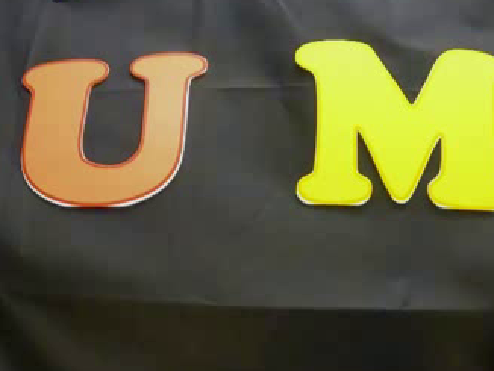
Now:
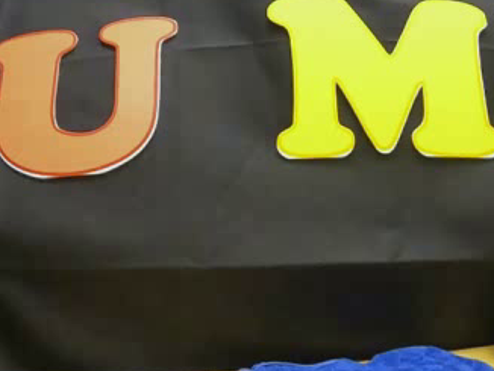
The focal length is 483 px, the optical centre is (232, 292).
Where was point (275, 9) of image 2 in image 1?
[302, 54]
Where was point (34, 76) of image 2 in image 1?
[64, 104]
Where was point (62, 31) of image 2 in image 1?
[94, 60]
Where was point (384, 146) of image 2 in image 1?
[400, 196]
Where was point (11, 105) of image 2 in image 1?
[39, 131]
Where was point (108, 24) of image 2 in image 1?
[139, 57]
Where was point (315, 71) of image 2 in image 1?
[338, 119]
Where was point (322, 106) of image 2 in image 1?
[342, 154]
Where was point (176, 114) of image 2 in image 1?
[200, 152]
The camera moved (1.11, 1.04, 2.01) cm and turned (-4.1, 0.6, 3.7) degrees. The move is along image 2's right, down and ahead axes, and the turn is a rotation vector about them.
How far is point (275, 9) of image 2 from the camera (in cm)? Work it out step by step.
In image 1: (302, 54)
Lens distortion: too large to triangulate
Estimated depth ≈ 60.9 cm
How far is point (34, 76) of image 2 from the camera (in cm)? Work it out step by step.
In image 1: (64, 104)
Lens distortion: too large to triangulate
Estimated depth ≈ 63.9 cm
